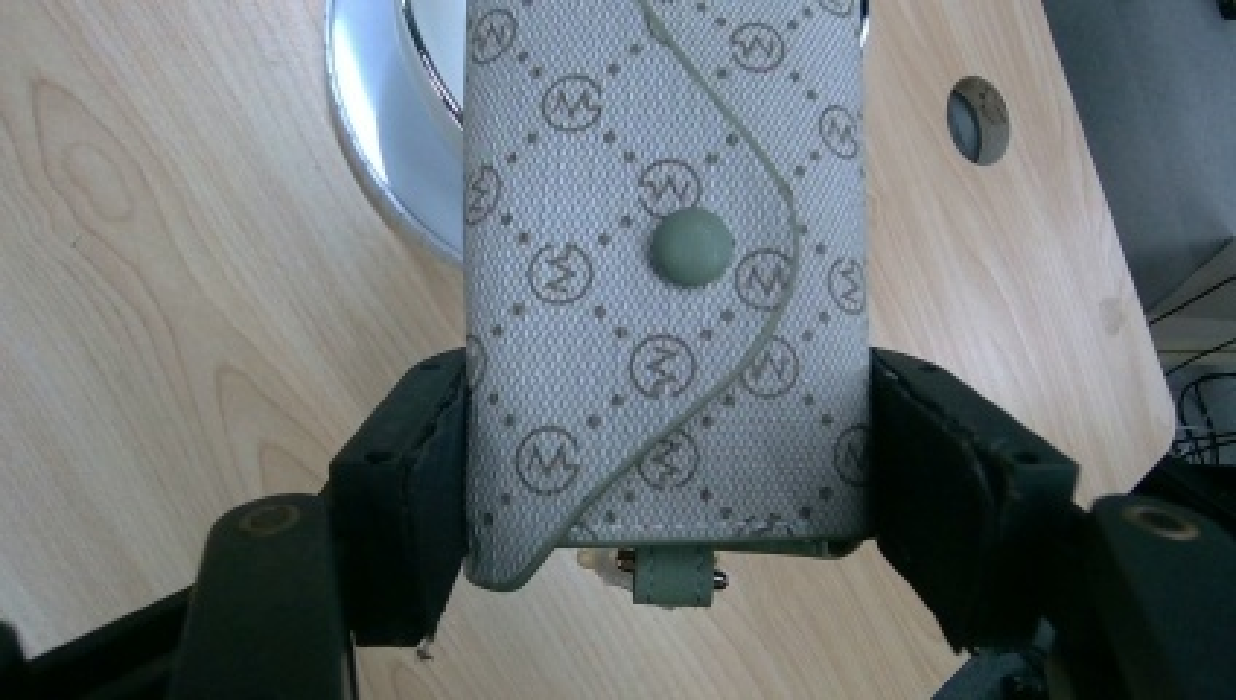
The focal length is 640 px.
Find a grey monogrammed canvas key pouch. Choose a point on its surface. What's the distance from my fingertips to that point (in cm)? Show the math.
Where the fingertips would meet: pixel (667, 386), depth ≈ 11.2 cm
Grey monogrammed canvas key pouch: pixel (663, 278), depth ≈ 8.4 cm
Ahead = object depth - fingertip depth = 8.4 - 11.2 = -2.8 cm
Right of the fingertips ≈ -0.3 cm
Down from the fingertips ≈ -1.6 cm
Straight-line distance = √(ahead² + right² + down²) = √((-2.8)² + (-0.3)² + (-1.6)²) = 3.2 cm
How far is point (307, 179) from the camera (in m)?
0.214
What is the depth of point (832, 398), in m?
0.085
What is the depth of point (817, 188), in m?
0.085
